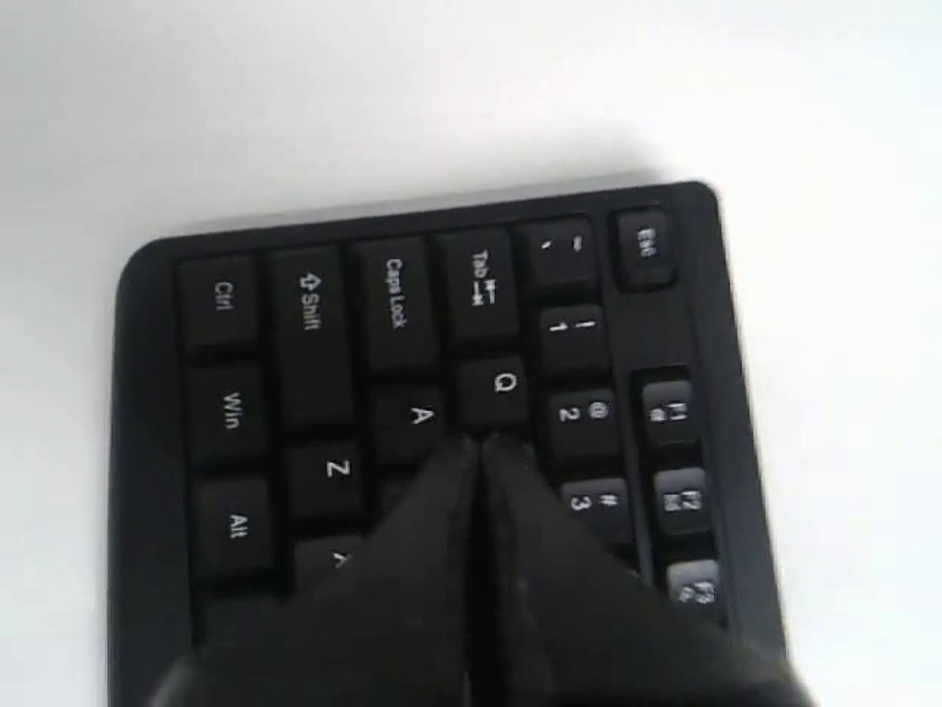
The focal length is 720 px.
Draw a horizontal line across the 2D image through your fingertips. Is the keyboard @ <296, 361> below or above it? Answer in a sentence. In the 2D image, the keyboard @ <296, 361> is above the fingertips.
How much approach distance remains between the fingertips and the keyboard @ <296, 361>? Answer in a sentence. In the pointing direction, the distance still to close between the jaws and the keyboard @ <296, 361> is 0.04 m.
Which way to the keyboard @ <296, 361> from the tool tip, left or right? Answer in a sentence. Compared with the jaws, the keyboard @ <296, 361> is off to the left.
